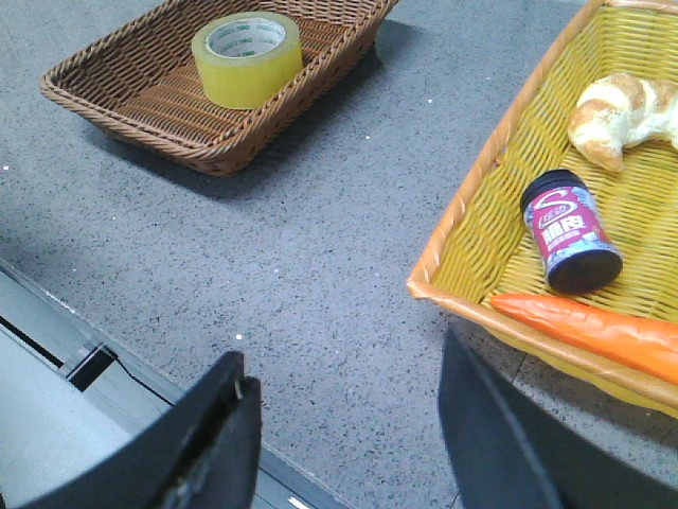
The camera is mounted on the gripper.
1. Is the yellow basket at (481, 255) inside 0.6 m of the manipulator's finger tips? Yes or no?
Yes
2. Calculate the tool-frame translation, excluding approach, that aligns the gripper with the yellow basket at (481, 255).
Right by 9.7 cm, then down by 6.5 cm
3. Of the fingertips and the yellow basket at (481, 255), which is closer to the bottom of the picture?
The fingertips
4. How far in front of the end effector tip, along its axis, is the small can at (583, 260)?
21.2 cm
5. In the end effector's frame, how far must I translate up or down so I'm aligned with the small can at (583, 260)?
Down by 5.7 cm
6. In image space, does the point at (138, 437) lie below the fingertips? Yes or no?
Yes
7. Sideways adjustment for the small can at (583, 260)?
Right by 15.3 cm
